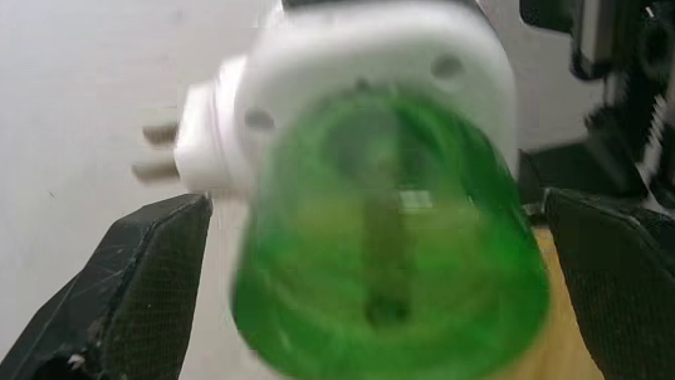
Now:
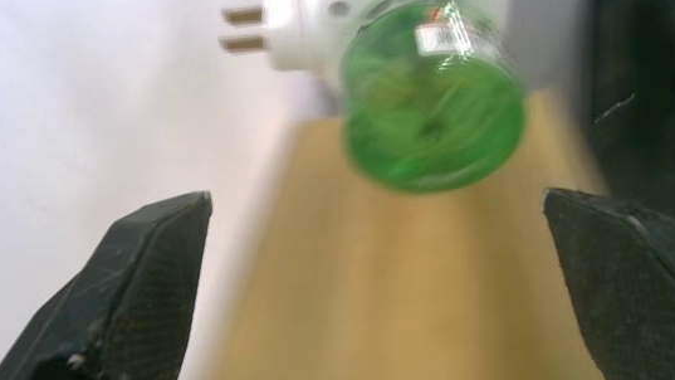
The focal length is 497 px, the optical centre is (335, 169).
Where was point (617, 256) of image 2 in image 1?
on the gripper
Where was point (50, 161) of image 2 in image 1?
hidden
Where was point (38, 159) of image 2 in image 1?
hidden
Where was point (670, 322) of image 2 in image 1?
on the gripper
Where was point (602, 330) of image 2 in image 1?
on the gripper
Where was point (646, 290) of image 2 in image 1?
on the gripper
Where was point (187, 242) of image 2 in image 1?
on the gripper
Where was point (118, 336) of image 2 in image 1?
on the gripper
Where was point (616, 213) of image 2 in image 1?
on the gripper
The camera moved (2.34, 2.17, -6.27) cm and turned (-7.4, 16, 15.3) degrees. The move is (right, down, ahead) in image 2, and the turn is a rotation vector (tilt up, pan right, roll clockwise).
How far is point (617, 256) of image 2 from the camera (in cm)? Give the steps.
Match in image 1: it moves with the camera, so can't triangulate
Depth by eye ≈ 7.7 cm
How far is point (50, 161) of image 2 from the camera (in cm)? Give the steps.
Match in image 1: hidden, so can't triangulate
Depth by eye ≈ 25.1 cm
